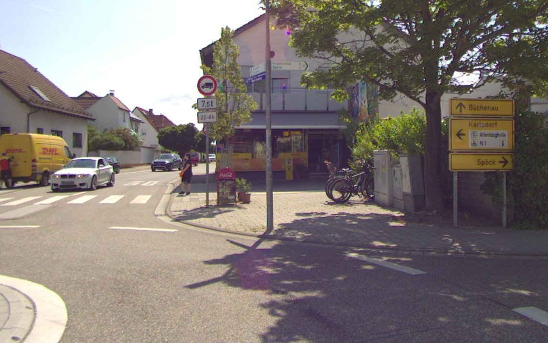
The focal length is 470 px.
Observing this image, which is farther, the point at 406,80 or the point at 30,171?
the point at 30,171

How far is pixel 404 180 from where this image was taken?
11.4 meters

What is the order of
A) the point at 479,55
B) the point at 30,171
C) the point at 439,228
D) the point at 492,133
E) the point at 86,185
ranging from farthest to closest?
the point at 30,171 > the point at 86,185 > the point at 479,55 > the point at 492,133 > the point at 439,228

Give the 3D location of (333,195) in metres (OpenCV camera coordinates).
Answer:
(1.76, 0.67, 14.06)

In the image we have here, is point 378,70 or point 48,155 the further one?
point 48,155

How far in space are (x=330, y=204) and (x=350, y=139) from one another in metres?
8.55

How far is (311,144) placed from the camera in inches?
1332

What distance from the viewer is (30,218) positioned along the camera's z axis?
35.7ft

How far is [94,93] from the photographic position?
5627 centimetres

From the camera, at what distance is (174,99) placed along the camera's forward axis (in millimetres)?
13596

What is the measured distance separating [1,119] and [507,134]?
32.3 metres

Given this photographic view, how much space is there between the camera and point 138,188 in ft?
65.7

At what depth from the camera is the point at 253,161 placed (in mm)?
24917

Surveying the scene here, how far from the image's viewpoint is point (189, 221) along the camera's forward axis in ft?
34.6

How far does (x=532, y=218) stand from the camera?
32.0 ft

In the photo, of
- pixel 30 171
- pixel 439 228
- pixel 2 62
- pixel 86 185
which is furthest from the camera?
pixel 2 62

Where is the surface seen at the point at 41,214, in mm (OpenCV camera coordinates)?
(-5748, 995, 11786)

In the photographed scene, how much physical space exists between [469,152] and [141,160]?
4751 cm

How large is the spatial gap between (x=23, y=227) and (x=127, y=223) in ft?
6.49

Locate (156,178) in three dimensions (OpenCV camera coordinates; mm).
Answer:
(-6977, 362, 28249)

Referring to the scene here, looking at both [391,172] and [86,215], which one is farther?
[391,172]

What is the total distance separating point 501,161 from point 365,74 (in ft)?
11.7

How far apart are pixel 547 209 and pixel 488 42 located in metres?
5.20
